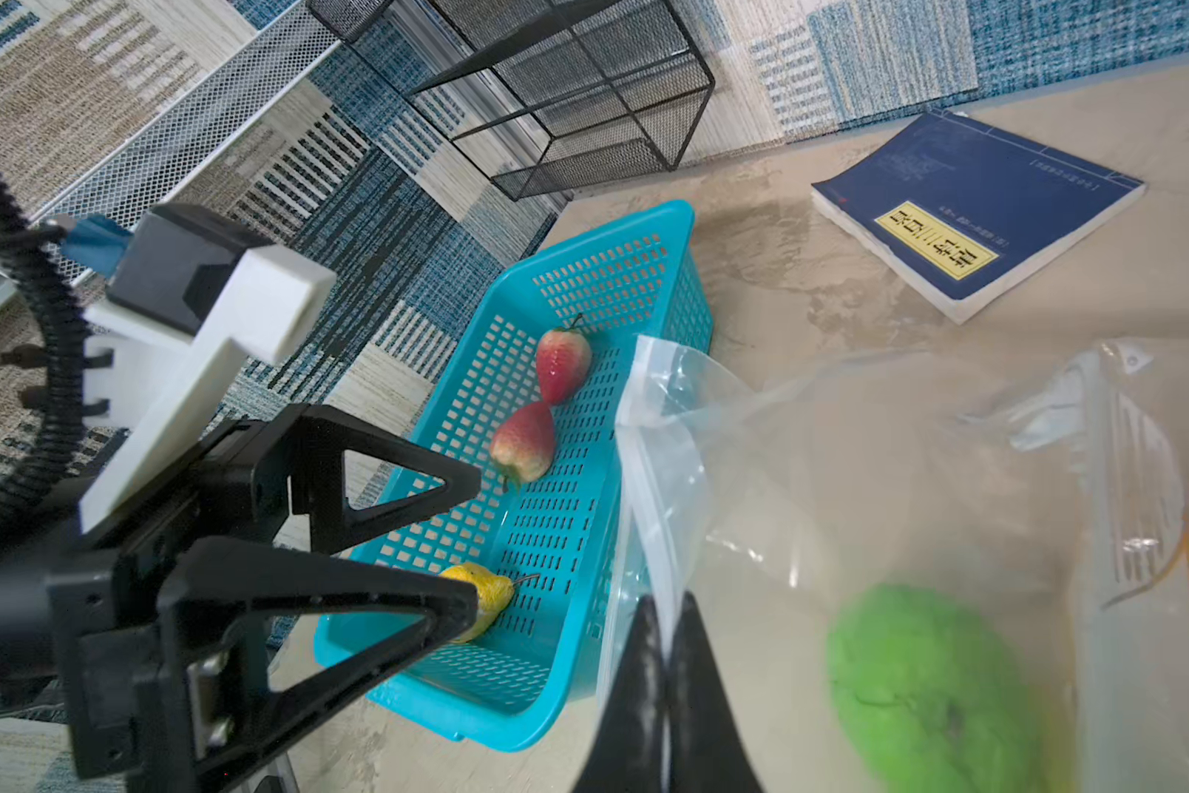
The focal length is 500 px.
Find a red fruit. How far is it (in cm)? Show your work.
Position in the image: (525, 442)
Opposite edges: (490, 448), (555, 439)
Size in pixels = sqrt((555 - 490)^2 + (448 - 439)^2) = 66 px
True size ≈ 5.9 cm
Depth = focal length * true size / size in pixels = 500 * 5.9 / 66 = 44.7 cm
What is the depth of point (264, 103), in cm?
56.6
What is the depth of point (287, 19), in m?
0.575
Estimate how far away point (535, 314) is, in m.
0.545
